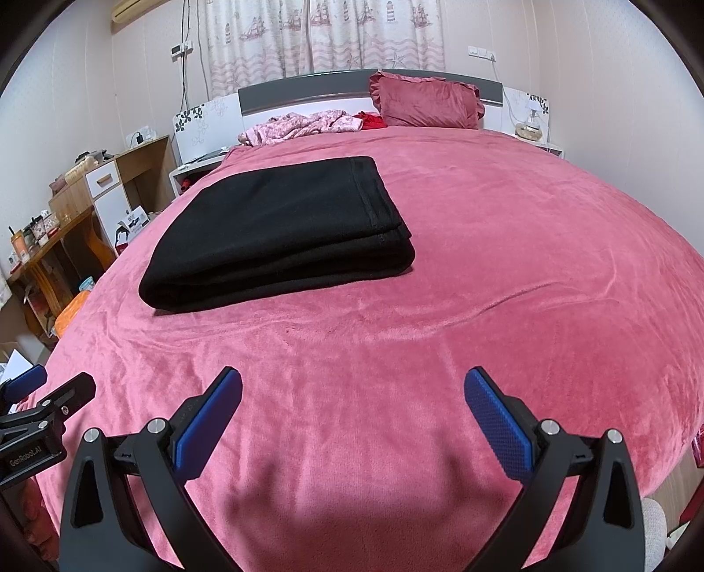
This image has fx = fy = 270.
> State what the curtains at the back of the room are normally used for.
Covering a window to block light and give privacy
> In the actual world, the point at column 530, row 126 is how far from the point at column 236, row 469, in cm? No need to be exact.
~226 centimeters
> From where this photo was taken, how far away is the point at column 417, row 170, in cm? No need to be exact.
~55 centimeters
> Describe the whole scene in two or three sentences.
A bedroom is seen from behind a pair of gripper jaws, with a large bed covered in a pink blanket filling most of the view. A folded black cloth lies on the bed, and a pillow rests against the headboard. A cluttered desk stands on the left, and patterned curtains hang at the back.
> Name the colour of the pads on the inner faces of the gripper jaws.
Blue
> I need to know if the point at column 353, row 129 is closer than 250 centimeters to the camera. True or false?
true
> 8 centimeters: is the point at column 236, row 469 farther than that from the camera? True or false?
true
